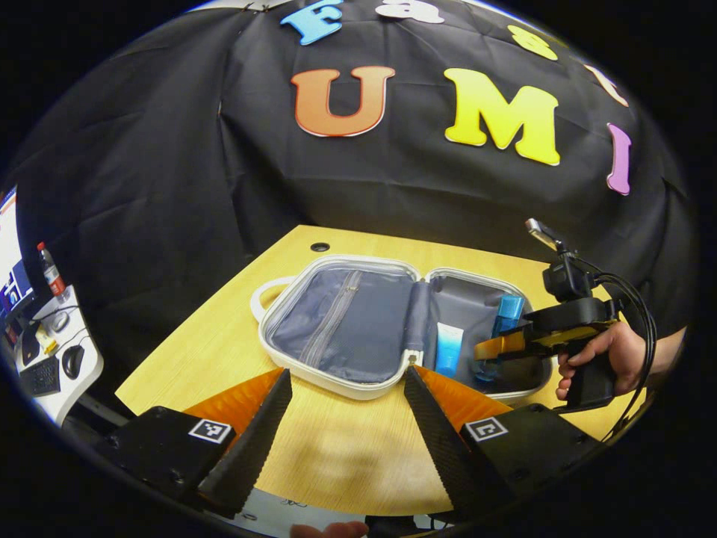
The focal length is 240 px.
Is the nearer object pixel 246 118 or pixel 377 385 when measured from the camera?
pixel 377 385

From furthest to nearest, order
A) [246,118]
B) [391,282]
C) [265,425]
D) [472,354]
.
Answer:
[246,118] > [391,282] > [472,354] > [265,425]

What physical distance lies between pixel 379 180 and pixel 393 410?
0.589 metres

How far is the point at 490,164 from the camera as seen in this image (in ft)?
1.616

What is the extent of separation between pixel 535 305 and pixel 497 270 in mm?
160

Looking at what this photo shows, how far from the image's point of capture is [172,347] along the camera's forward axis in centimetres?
27.6

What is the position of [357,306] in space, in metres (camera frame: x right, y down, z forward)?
(-0.002, 0.065, 0.354)

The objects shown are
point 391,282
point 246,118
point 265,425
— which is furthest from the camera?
point 246,118

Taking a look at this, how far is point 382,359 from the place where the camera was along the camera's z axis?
0.878 feet

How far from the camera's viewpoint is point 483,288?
0.410 meters

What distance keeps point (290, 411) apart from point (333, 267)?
0.293 metres

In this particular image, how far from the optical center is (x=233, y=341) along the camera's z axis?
0.315 meters

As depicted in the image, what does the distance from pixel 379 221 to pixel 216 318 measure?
0.513 m

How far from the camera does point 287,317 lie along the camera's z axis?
0.315 m

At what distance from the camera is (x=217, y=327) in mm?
333

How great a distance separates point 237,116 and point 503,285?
877 millimetres

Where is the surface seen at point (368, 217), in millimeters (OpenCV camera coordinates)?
(30, -169, 673)

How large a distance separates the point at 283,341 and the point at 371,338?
11.5 centimetres

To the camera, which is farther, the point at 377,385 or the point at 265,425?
the point at 377,385

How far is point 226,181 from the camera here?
0.625m

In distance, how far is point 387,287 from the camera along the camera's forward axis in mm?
402

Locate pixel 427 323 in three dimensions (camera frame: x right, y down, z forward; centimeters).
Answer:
(9.4, 8.3, 30.5)

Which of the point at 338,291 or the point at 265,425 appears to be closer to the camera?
the point at 265,425
